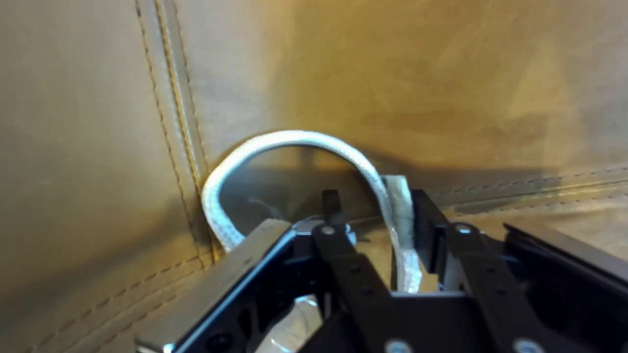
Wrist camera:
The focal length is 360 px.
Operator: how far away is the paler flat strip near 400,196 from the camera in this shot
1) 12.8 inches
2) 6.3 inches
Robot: 2
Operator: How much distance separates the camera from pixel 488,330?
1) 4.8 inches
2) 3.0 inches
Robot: 2
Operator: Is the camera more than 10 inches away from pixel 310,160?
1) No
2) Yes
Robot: 1
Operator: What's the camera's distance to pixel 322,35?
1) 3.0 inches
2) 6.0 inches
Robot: 2
